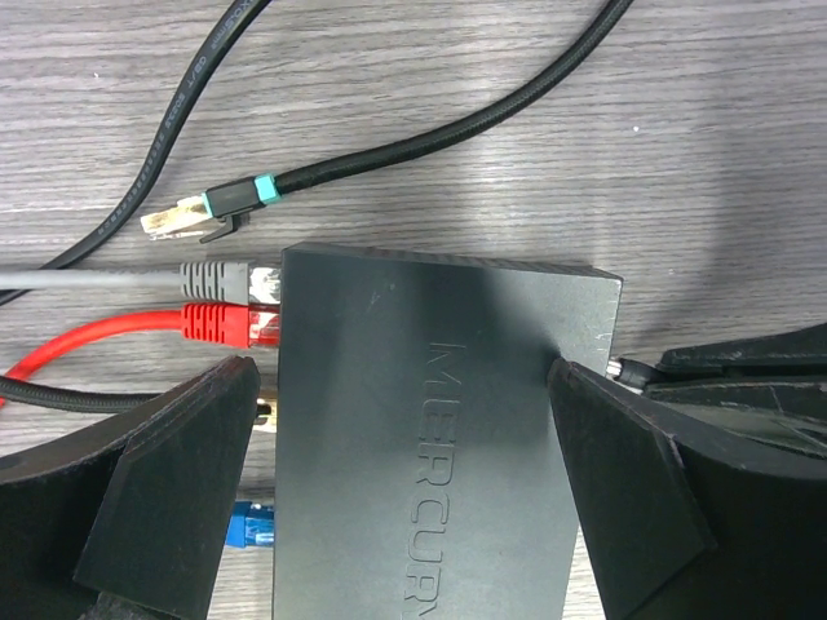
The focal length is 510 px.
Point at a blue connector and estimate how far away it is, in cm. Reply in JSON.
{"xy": [251, 528], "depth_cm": 17.1}
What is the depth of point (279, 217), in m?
0.165
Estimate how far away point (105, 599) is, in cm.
7.8
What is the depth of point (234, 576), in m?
0.194
